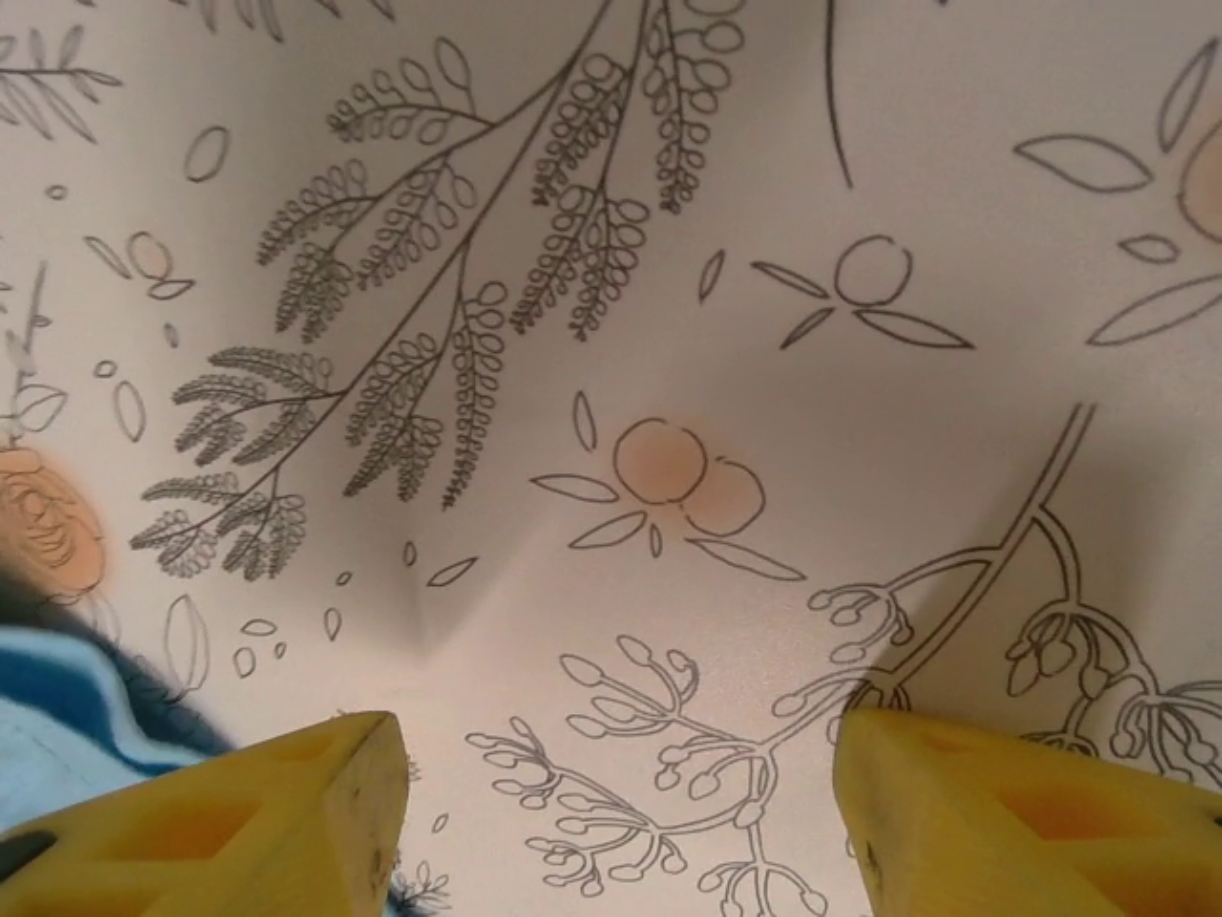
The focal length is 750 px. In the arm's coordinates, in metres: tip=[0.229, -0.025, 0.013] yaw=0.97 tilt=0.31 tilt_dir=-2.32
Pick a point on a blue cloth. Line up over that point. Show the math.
Blue cloth: at (90, 726)
Going straight down, the gripper lands at: (636, 715)
Error right in the picture ≈ -0.095 m
Error up in the picture ≈ -0.022 m
Picture right, in the arm's axes = (cos(yaw), sin(yaw)) = (cos(0.97), sin(0.97)) = (0.565, 0.825)
Picture up, in the arm's axes = (-sin(yaw), cos(yaw)) = (-0.825, 0.565)
Move = error right × picture right + error up × picture up = -0.095 × (0.565, 0.825) + (-0.022) × (-0.825, 0.565) = (-0.036, -0.091) m
Goal = tip + move = (0.229, -0.025) + (-0.036, -0.091) = (0.193, -0.116) m
Distance to move = √((-0.036)² + (-0.091)²) = 0.098 m
Lined up to begin with (within 0.02 m)? 0.098 ≥ 0.02, so no
